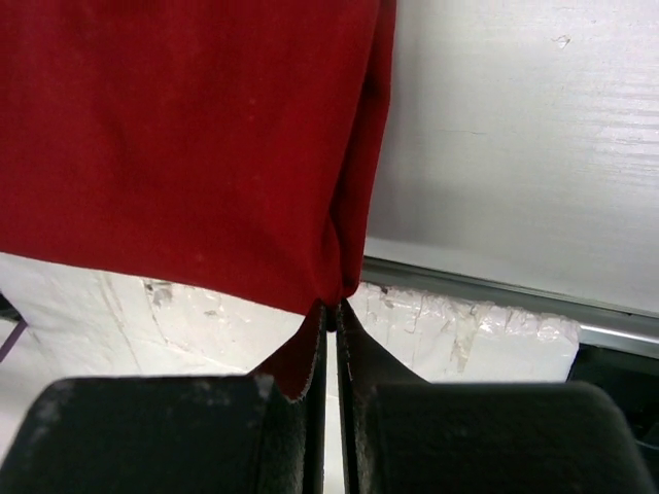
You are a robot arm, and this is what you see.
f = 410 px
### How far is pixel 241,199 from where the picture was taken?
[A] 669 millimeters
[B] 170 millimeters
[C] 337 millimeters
B

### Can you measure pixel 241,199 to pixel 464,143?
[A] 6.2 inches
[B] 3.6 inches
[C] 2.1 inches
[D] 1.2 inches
B

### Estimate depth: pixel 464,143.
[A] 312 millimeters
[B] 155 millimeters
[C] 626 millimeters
B

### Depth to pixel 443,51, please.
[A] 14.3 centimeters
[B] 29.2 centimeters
A

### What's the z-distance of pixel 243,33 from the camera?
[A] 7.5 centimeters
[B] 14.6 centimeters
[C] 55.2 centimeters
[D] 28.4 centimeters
B

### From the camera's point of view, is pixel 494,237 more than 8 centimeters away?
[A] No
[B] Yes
B

